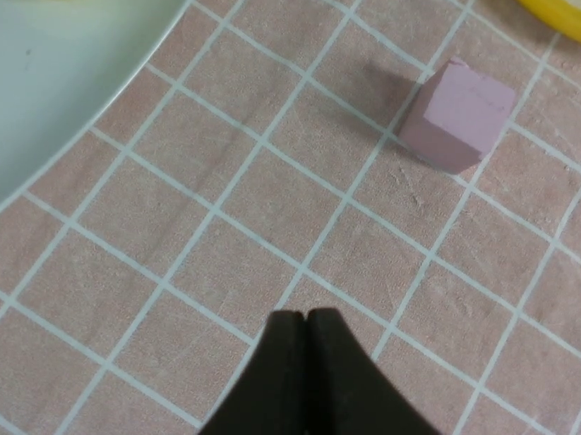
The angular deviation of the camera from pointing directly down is 14°.
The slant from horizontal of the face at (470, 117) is 2°.
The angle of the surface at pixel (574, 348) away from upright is 90°.
